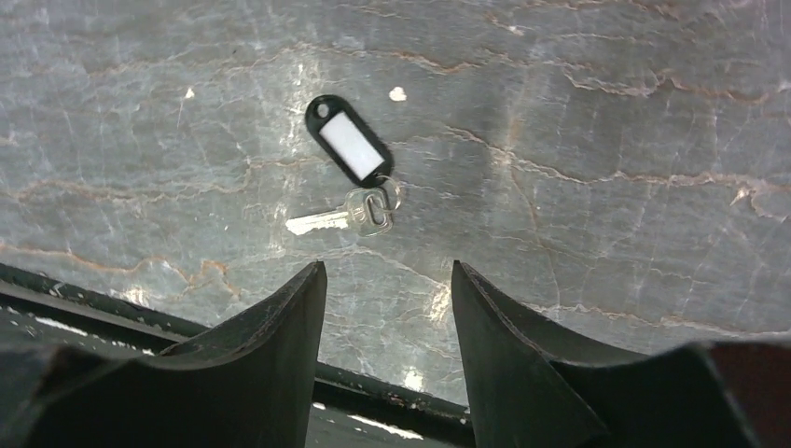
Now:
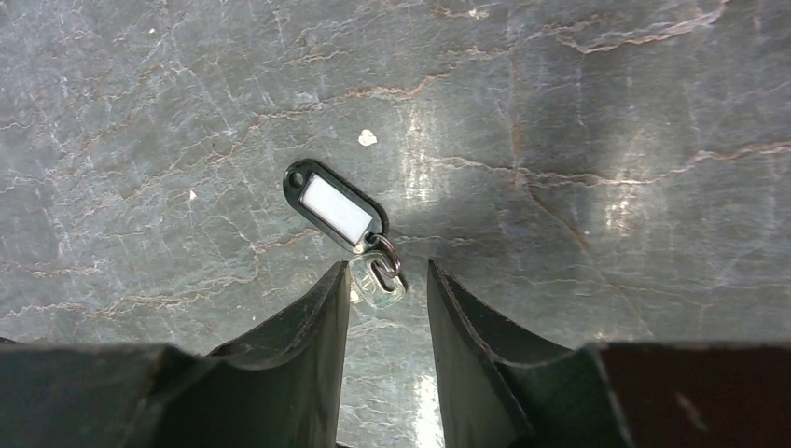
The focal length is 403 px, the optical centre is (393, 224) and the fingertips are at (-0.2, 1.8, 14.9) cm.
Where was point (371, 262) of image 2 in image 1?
[369, 197]
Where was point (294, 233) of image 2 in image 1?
[298, 157]
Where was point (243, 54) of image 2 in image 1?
out of view
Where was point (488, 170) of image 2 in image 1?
[486, 147]
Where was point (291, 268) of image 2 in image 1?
[285, 188]
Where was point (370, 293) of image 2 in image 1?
[360, 223]
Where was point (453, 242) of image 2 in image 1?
[443, 195]
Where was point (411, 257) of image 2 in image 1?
[404, 199]
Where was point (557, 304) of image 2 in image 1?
[503, 254]
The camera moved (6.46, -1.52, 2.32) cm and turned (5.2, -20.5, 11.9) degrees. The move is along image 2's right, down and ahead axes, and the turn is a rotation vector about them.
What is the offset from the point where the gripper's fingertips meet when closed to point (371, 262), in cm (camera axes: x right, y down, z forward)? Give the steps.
Match in image 1: (369, 197)
Lens distortion: small
With the camera's turn undone = (369, 197) rotated by (-5.2, 20.5, -11.9) degrees = (514, 224)
Shift in x = 514 − 371 = 143 px
Pixels from centre = 514 − 393 = 121 px
Depth = (focal length × move right − pixels from centre × move ahead) ÷ shift = (403 × 6.46 − 121 × 2.32) ÷ 143 = (2603.38 − 280.72) ÷ 143 = 2322.66 ÷ 143 = 16.2 cm
Right of the camera = (x − centre x) × depth ÷ focal length = (371 − 393) × 16.2 ÷ 403 = -0.9 cm
Down from the camera = (y − centre y) × depth ÷ focal length = (262 − 224) × 16.2 ÷ 403 = 1.5 cm
From the fingertips = (right, down, depth) − fingertips = (-0.9, 1.5, 16.2) − (-0.2, 1.8, 14.9) = (-0.7, -0.3, 1.3) cm
Would the fingertips close on that exact spot? maybe
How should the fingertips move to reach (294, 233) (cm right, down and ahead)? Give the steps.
Match in image 1: (298, 157)
Lens distortion: small
With the camera's turn undone = (298, 157) rotated by (-5.2, 20.5, -11.9) degrees = (436, 201)
Shift in x = 436 − 294 = 142 px
Pixels from centre = 436 − 393 = 43 px
Depth = (focal length × move right − pixels from centre × move ahead) ÷ shift = (403 × 6.46 − 43 × 2.32) ÷ 142 = (2603.38 − 99.76) ÷ 142 = 2503.62 ÷ 142 = 17.6 cm
Right of the camera = (x − centre x) × depth ÷ focal length = (294 − 393) × 17.6 ÷ 403 = -4.3 cm
Down from the camera = (y − centre y) × depth ÷ focal length = (233 − 224) × 17.6 ÷ 403 = 0.4 cm
From the fingertips = (right, down, depth) − fingertips = (-4.3, 0.4, 17.6) − (-0.2, 1.8, 14.9) = (-4.1, -1.4, 2.7) cm
Would the fingertips close on that exact spot? no
